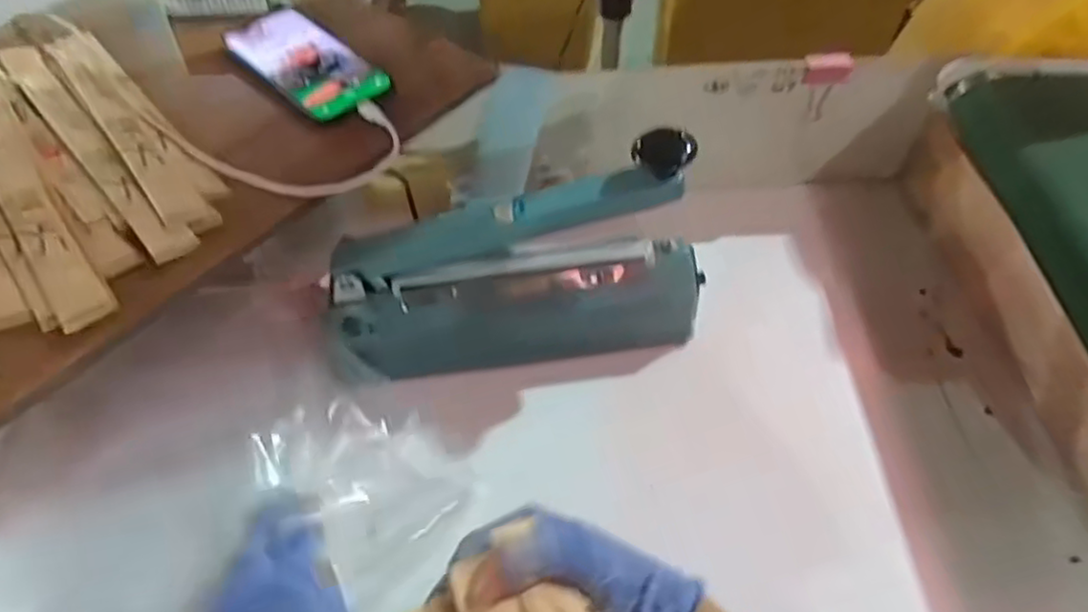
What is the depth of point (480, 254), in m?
0.480
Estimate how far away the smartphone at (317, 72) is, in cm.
58.8
